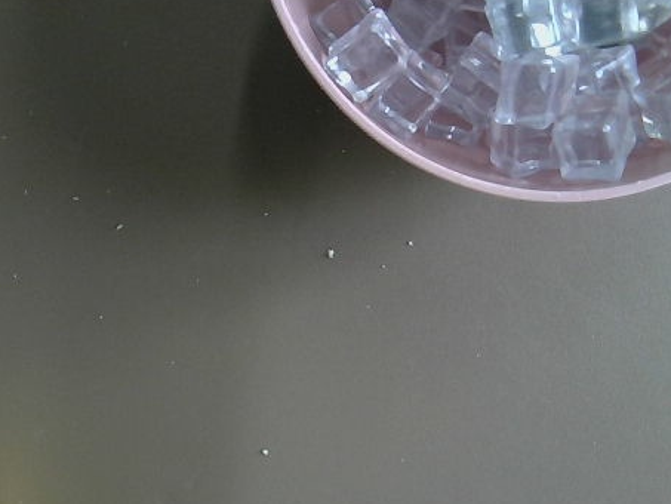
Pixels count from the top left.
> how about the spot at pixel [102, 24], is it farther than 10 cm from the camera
yes
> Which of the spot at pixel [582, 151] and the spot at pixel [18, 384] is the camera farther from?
spot at pixel [18, 384]
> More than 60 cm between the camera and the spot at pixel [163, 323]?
no
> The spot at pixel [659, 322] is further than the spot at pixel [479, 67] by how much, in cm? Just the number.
6.8
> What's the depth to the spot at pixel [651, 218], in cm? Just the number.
32.1
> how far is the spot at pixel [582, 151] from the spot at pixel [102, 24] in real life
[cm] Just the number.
21.7
